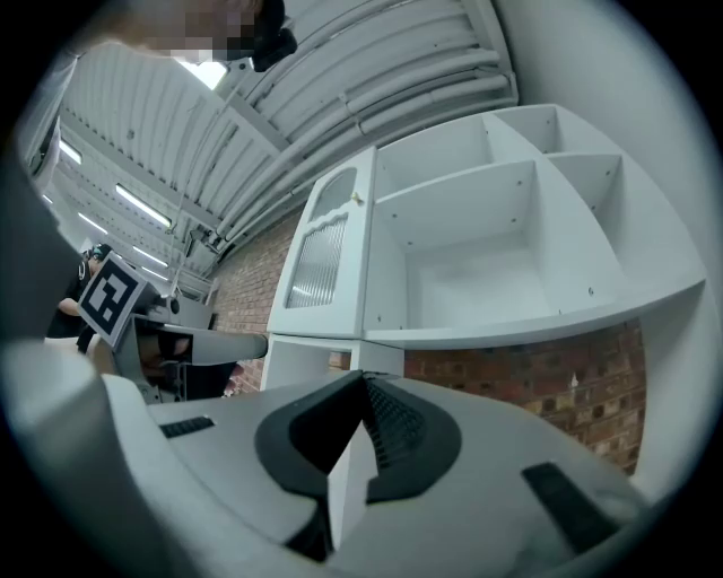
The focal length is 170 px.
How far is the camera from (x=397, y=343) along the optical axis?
29.7cm

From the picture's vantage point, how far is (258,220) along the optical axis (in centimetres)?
168.7

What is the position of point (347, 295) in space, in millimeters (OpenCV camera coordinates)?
(-28, 15, 311)

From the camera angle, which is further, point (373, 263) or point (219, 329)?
point (219, 329)

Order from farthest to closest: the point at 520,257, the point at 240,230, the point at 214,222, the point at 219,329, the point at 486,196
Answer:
1. the point at 214,222
2. the point at 240,230
3. the point at 219,329
4. the point at 520,257
5. the point at 486,196

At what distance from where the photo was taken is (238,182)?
5.398 ft

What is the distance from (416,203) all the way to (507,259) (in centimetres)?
30.7

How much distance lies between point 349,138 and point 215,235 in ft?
7.753

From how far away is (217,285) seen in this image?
2269mm

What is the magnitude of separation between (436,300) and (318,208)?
0.508 meters

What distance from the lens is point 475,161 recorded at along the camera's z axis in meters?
0.491

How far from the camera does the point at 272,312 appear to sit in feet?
1.434

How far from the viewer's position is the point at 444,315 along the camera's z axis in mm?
446

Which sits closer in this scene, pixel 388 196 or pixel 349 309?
pixel 349 309

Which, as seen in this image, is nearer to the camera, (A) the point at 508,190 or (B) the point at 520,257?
(A) the point at 508,190

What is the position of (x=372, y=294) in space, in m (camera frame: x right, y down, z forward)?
(0.019, 0.014, 0.332)

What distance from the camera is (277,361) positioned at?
0.410m

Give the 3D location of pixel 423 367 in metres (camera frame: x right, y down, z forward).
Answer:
(0.187, 0.250, 0.484)

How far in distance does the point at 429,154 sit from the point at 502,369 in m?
0.747

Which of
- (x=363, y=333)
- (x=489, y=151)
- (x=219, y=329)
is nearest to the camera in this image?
(x=363, y=333)

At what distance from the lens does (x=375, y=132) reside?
910mm

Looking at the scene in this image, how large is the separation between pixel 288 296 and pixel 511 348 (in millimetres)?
635

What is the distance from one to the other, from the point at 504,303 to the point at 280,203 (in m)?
1.859
